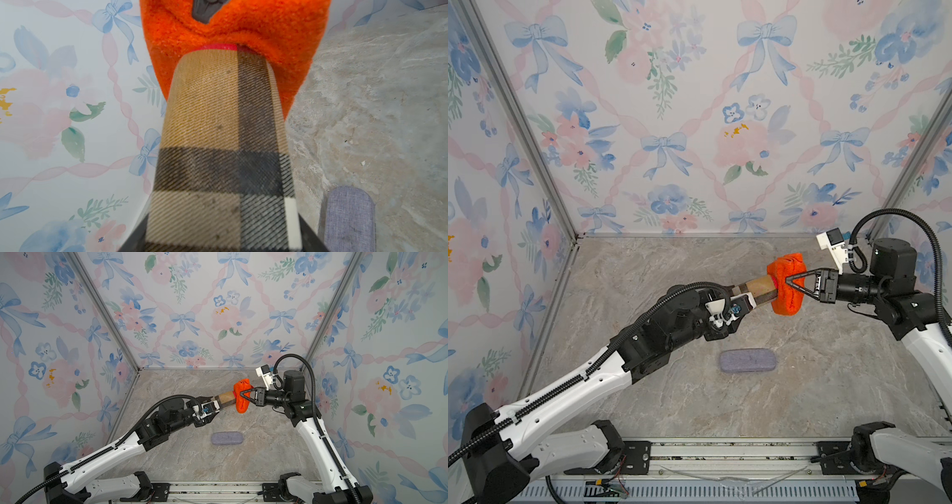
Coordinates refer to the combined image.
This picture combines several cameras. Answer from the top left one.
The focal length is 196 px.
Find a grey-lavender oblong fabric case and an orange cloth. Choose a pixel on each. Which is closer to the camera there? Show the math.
Grey-lavender oblong fabric case: pixel (350, 231), depth: about 27.8 cm
Orange cloth: pixel (251, 19), depth: about 10.5 cm
Compare the depths: 10.5 < 27.8
Answer: orange cloth
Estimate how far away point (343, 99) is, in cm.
43.7
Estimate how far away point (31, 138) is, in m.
0.44
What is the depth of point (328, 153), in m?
0.39
